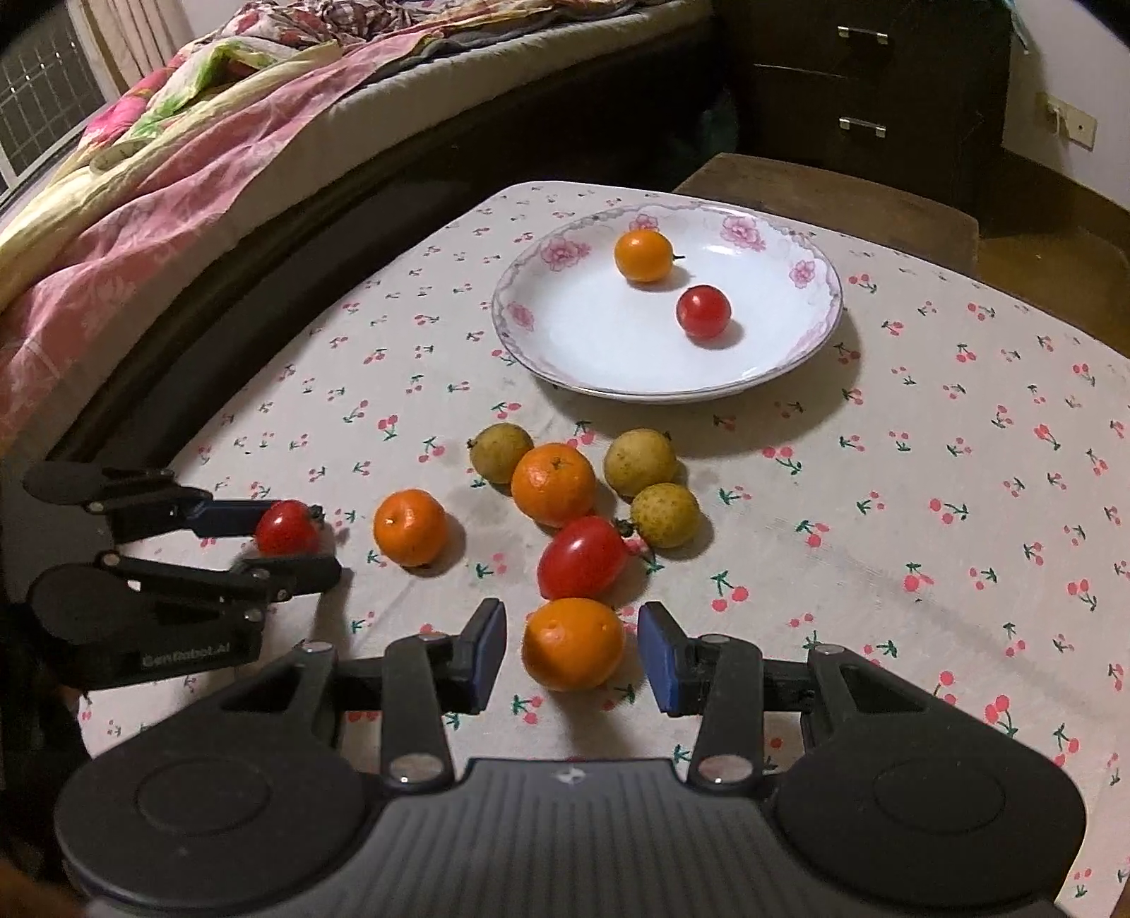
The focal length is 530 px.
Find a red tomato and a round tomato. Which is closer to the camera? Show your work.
Red tomato: pixel (586, 556), depth ≈ 18.6 cm
Round tomato: pixel (288, 527), depth ≈ 21.7 cm
Depths: 18.6 < 21.7
Closer to the camera: red tomato
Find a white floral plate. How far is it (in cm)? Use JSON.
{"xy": [594, 332], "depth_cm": 28.3}
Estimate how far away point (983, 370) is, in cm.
21.9
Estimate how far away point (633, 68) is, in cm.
57.8
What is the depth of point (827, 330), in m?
0.210
